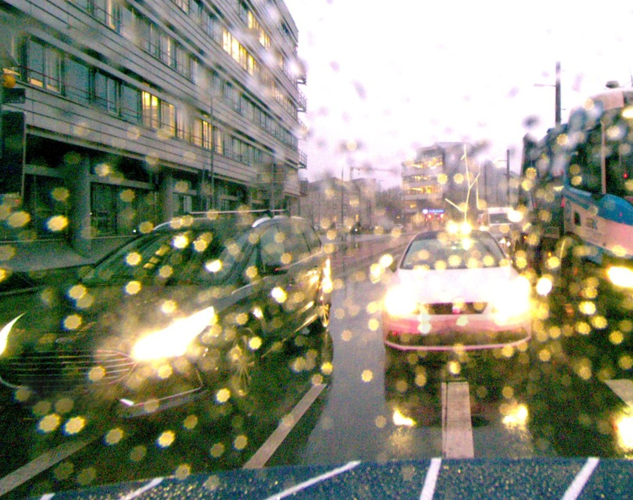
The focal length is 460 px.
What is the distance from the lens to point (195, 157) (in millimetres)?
26384

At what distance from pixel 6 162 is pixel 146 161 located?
985 cm

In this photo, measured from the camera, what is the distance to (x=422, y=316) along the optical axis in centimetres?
487

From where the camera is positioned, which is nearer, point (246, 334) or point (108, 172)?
point (246, 334)

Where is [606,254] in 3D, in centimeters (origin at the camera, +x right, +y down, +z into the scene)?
(325, 7, 462)

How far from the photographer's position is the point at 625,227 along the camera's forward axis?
4395 mm

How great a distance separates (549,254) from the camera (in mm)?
7976

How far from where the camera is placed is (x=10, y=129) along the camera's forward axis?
41.0ft

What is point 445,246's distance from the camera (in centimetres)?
642

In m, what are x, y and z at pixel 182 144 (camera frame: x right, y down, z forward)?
(-6.11, -5.20, 24.86)

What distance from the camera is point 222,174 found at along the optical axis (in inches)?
1178

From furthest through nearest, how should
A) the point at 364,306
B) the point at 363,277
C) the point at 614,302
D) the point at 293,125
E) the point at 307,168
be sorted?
the point at 307,168 → the point at 293,125 → the point at 363,277 → the point at 364,306 → the point at 614,302

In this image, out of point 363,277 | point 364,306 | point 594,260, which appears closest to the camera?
point 594,260

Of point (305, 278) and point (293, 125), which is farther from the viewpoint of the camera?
point (293, 125)

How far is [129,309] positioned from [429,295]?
9.44ft

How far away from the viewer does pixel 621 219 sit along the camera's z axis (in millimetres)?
4424

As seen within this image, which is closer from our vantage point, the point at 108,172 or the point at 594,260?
the point at 594,260

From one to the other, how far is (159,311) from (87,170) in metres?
16.7

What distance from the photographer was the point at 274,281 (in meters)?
5.06

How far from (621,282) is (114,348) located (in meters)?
4.74

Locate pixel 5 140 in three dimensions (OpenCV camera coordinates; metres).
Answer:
(-6.71, -2.52, 12.60)

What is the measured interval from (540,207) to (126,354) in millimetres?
8277

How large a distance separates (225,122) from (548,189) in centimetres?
2492
